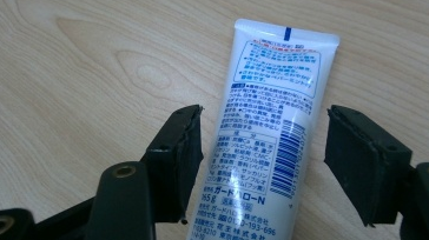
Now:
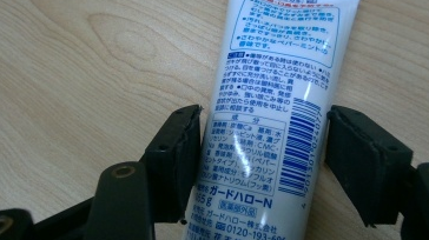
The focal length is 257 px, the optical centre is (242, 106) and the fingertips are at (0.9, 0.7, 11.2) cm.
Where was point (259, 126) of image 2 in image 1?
[256, 140]
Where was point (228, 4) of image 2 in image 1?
[232, 46]
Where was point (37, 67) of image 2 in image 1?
[68, 92]
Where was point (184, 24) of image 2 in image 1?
[195, 61]
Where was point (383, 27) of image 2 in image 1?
[357, 69]
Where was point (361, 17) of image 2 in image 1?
[338, 60]
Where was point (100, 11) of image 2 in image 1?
[126, 48]
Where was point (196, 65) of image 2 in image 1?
[204, 94]
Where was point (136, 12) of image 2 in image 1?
[155, 50]
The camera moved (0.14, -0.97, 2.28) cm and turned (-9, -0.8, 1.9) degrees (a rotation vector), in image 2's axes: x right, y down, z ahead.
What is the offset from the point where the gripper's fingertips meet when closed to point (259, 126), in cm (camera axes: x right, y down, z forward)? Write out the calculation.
Same point in image 1: (256, 140)
Lens distortion: small
Corrected for the turn = (256, 140) rotated by (9, 0.8, -1.9) degrees = (260, 99)
Parallax in y = 99 − 126 = -27 px
Pixels from centre = 99 − 106 = -7 px
Depth = (focal length × move down − pixels from centre × move ahead) ÷ parallax = (257 × (-0.97) − (-7) × 2.28) ÷ (-27) = (-249.29 − (-15.96)) ÷ (-27) = -233.33 ÷ (-27) = 8.6 cm
Right of the camera = (x − centre x) × depth ÷ focal length = (259 − 242) × 8.6 ÷ 257 = 0.6 cm
Down from the camera = (y − centre y) × depth ÷ focal length = (126 − 106) × 8.6 ÷ 257 = 0.7 cm
Offset = (right, down, depth) − fingertips = (0.6, 0.7, 8.6) − (0.9, 0.7, 11.2) = (-0.3, 0.0, -2.6) cm
Between the fingers? yes
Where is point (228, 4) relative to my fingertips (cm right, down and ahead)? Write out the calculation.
Same point in image 1: (232, 46)
Lens distortion: small
Corrected for the turn = (232, 46) rotated by (9, 0.8, -1.9) degrees = (232, 2)
Parallax in x = 232 − 228 = 4 px, too small to triangulate
Depth ≈ 11.8 cm
Right of the camera = (x − centre x) × depth ÷ focal length = (228 − 242) × 11.8 ÷ 257 = -0.6 cm
Down from the camera = (y − centre y) × depth ÷ focal length = (4 − 106) × 11.8 ÷ 257 = -4.7 cm
Offset = (right, down, depth) − fingertips = (-0.6, -4.7, 11.8) − (0.9, 0.7, 11.2) = (-1.5, -5.4, 0.6) cm
Between the fingers? no
